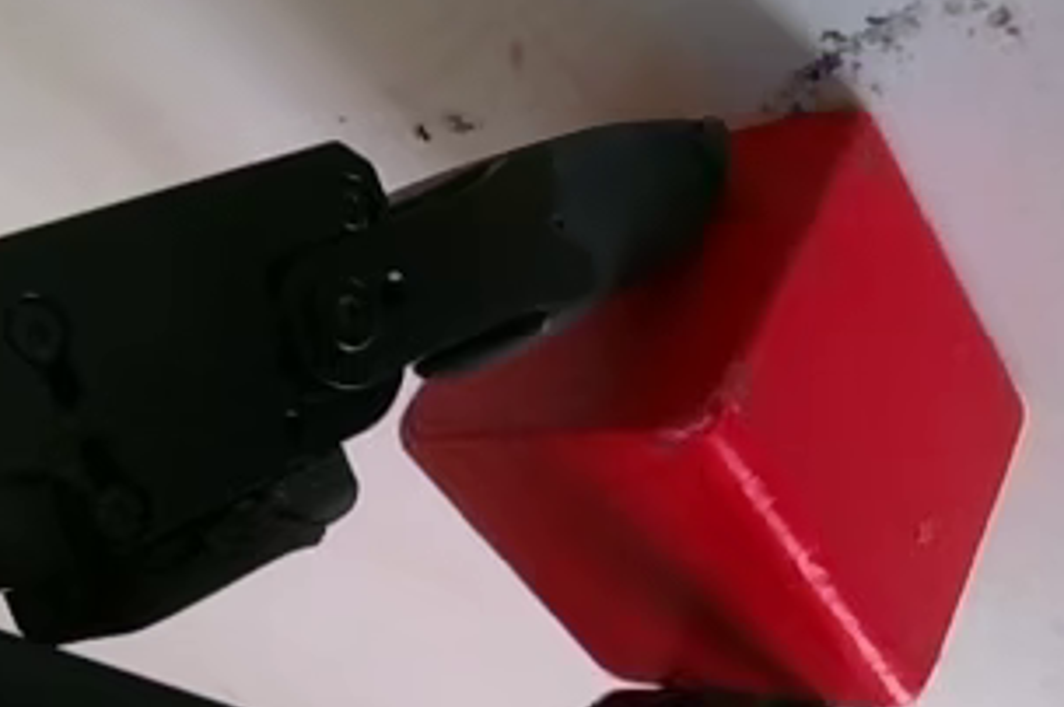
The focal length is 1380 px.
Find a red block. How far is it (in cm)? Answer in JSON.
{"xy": [740, 477], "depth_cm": 12.6}
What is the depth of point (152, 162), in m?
0.23
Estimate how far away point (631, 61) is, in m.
0.16
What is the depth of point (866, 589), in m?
0.14
